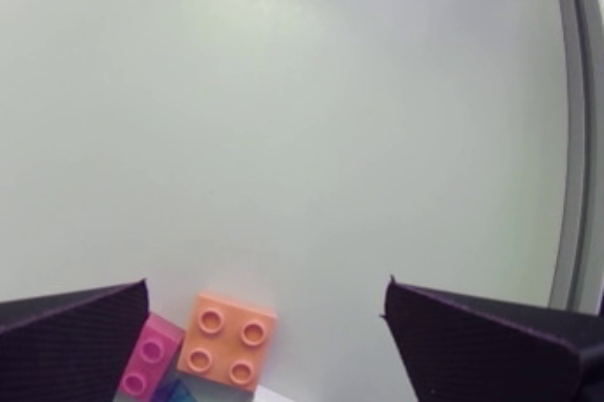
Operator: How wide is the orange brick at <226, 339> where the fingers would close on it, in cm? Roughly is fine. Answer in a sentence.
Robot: To grasp the orange brick at <226, 339>, the gripper must open about 3 centimetres.
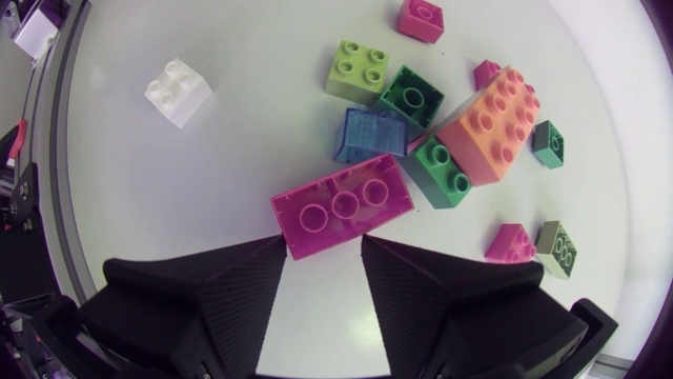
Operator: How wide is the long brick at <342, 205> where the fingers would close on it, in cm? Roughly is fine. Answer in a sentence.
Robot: To grasp the long brick at <342, 205>, the gripper must open about 3 centimetres.
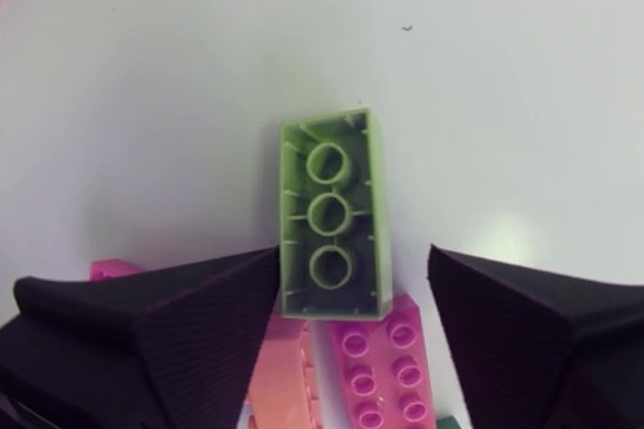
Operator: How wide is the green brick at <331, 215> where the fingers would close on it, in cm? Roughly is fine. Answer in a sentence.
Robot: To grasp the green brick at <331, 215>, the gripper must open about 3 centimetres.
